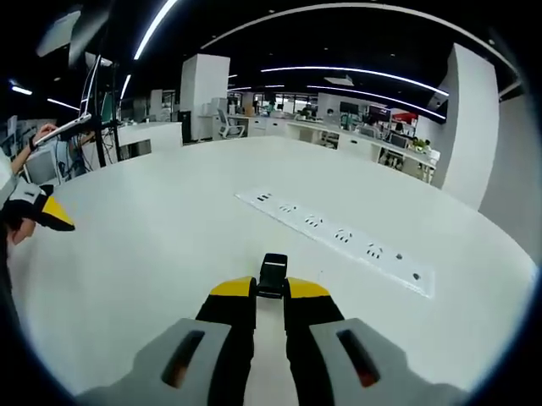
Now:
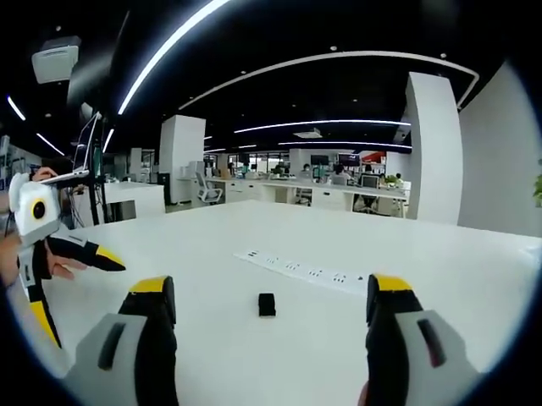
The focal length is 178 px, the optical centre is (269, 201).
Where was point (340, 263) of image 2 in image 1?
[375, 227]
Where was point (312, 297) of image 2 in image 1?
[335, 277]
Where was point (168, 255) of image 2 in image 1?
[158, 196]
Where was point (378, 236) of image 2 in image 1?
[414, 200]
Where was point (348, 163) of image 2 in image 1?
[378, 117]
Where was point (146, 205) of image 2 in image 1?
[161, 142]
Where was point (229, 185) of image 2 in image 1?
[252, 122]
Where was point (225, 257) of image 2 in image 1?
[226, 199]
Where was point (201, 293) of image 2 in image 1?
[181, 251]
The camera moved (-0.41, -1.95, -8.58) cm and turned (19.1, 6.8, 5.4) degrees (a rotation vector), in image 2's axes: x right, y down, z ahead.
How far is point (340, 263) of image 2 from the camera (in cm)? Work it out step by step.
Match in image 1: (375, 227)
Lens distortion: too large to triangulate
Depth by eye ≈ 28.9 cm
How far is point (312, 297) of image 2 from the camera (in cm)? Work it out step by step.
Match in image 1: (335, 277)
Lens distortion: too large to triangulate
Depth by eye ≈ 20.2 cm
